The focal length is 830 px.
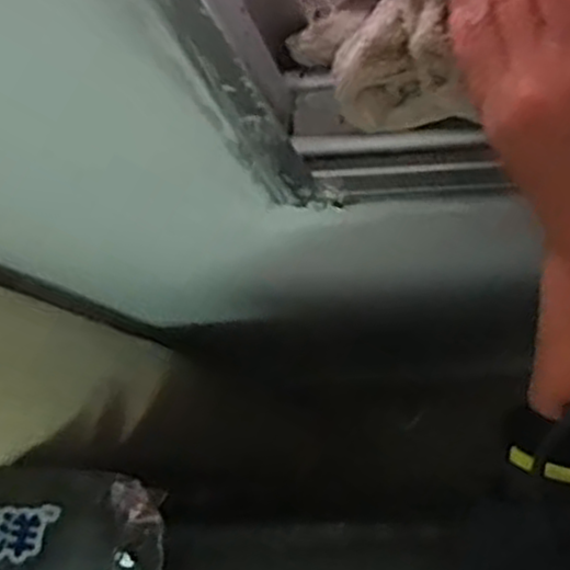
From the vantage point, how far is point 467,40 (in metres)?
0.297

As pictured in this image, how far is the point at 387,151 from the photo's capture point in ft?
1.203

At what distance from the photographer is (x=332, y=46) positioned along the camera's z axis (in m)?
0.347

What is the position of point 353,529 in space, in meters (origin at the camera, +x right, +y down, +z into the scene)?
(0.042, 0.141, 0.480)

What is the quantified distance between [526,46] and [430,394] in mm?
1062

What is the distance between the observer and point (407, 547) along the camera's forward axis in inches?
18.13

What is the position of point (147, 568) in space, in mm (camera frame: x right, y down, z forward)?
(-69, 148, 457)

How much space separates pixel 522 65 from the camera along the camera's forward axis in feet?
0.891

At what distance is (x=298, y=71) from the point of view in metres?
0.376

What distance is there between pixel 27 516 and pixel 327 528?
6.32 inches

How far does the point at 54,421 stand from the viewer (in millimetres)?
497

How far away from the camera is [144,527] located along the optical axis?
1.527ft

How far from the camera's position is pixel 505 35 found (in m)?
0.277

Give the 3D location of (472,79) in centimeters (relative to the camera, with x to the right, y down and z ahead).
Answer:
(7.1, -7.7, 30.1)
